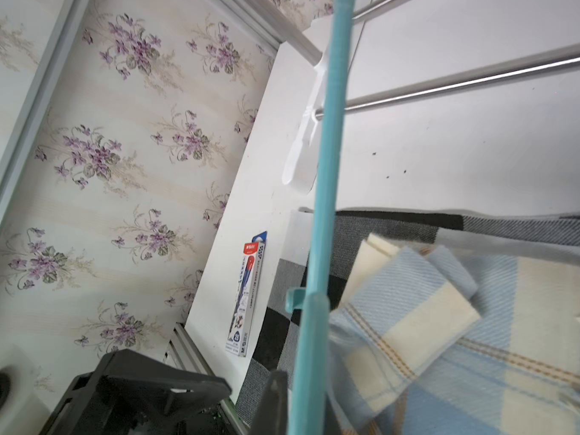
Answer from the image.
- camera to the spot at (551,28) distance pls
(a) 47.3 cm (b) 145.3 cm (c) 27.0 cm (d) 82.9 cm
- (c)
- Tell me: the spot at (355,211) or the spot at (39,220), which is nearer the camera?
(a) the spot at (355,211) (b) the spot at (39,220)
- (a)
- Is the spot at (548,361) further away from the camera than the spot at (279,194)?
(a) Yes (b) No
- (b)
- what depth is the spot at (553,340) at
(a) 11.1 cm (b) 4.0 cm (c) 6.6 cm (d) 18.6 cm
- (d)
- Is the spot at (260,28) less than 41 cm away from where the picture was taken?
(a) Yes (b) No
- (b)
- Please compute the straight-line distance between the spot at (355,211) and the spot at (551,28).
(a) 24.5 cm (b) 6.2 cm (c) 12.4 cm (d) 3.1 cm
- (a)
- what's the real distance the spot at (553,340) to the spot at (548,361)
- 1.3 cm
